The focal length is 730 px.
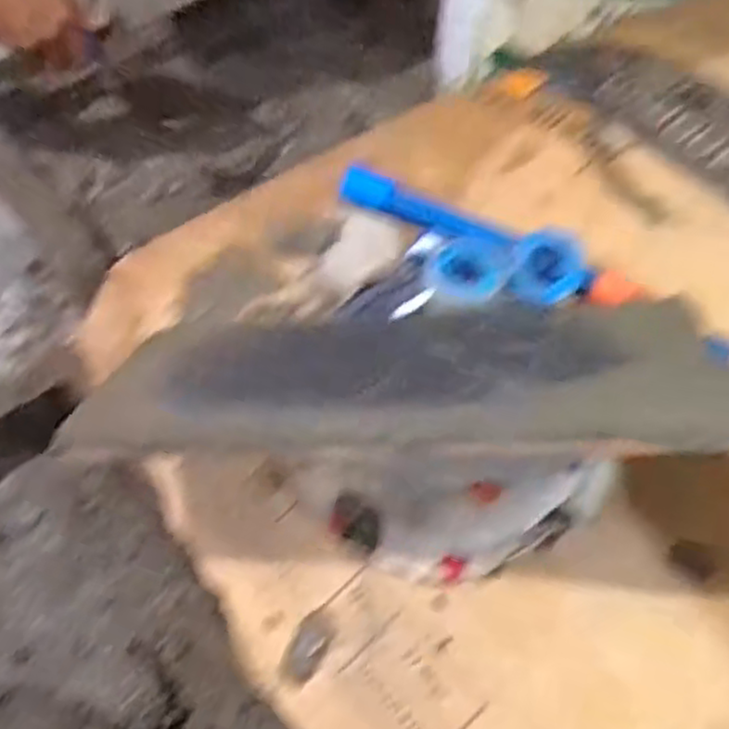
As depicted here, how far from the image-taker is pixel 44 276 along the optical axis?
909 millimetres

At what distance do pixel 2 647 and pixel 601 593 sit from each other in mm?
557

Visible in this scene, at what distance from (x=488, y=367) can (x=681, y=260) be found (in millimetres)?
207

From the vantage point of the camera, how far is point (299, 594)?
14.63 inches

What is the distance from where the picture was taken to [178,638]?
0.663 meters

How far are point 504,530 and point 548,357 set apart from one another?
95 millimetres

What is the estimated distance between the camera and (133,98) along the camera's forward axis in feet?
2.784

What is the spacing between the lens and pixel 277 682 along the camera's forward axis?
356mm

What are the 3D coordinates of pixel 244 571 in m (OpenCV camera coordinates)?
(-0.063, 0.108, 0.380)

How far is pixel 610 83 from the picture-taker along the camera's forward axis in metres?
0.548

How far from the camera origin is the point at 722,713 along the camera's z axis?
1.082 feet

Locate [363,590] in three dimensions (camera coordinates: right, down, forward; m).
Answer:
(-0.001, 0.114, 0.367)

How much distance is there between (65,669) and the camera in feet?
2.093

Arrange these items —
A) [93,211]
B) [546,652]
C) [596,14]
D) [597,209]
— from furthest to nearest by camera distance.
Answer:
[93,211] > [596,14] > [597,209] > [546,652]

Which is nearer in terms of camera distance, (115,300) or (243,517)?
(243,517)

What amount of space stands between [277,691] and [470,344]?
19.4 cm

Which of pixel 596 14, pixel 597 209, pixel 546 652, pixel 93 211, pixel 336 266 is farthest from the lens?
pixel 93 211

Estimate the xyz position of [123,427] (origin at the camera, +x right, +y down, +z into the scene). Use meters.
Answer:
(-0.119, 0.031, 0.360)

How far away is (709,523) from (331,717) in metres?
0.213

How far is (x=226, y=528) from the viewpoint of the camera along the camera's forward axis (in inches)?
15.26

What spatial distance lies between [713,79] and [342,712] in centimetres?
50.4

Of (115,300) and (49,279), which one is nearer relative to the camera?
(115,300)

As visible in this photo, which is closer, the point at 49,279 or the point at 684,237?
the point at 684,237
